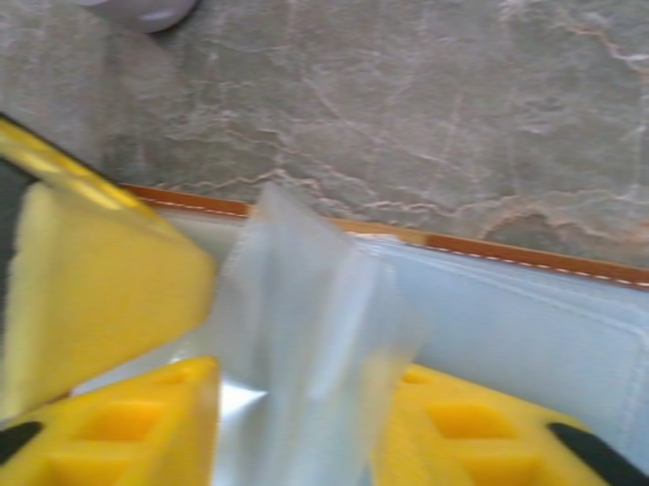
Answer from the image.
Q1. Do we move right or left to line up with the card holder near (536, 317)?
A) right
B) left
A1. A) right

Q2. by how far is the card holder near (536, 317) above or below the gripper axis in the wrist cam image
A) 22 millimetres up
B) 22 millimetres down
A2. A) 22 millimetres up

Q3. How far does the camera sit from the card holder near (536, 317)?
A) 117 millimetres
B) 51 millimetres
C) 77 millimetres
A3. C) 77 millimetres

